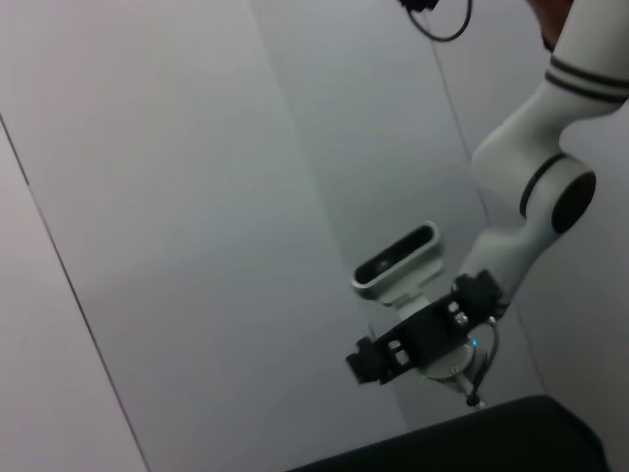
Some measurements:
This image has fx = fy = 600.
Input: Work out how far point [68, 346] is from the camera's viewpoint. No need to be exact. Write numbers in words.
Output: thirty-one inches
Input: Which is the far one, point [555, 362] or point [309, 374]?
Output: point [555, 362]
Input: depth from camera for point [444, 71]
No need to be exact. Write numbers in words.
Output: forty-one inches
